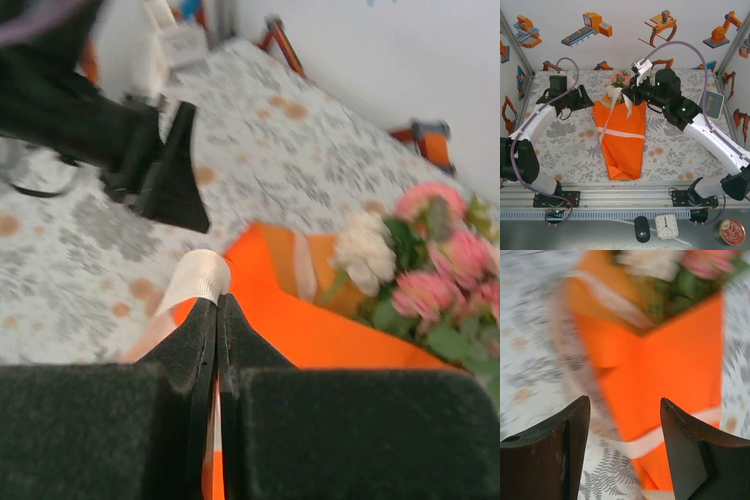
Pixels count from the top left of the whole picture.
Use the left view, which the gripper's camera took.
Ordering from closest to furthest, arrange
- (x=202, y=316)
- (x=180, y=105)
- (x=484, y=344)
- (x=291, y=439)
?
1. (x=291, y=439)
2. (x=202, y=316)
3. (x=180, y=105)
4. (x=484, y=344)

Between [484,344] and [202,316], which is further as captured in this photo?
[484,344]

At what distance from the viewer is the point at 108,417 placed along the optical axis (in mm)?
31

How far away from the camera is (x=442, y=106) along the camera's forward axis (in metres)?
0.587

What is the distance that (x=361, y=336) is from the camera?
1.445 feet

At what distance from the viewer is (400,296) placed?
458mm

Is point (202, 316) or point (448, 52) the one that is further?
point (448, 52)

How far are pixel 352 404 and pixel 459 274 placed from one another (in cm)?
47.5

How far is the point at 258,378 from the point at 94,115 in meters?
0.309

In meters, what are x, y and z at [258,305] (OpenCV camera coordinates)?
(0.008, 0.065, 0.478)

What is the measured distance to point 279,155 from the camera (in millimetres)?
652

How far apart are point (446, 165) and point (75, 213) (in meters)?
0.566

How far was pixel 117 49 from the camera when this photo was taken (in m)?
0.714

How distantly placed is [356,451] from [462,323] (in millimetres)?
464

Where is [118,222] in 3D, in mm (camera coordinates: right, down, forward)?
(-195, -41, 593)

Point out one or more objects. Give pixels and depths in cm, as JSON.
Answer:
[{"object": "ribbon", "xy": [202, 276], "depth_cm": 14.6}]

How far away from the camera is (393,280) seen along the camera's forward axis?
49.1 cm

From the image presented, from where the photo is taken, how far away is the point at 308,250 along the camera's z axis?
22.28 inches
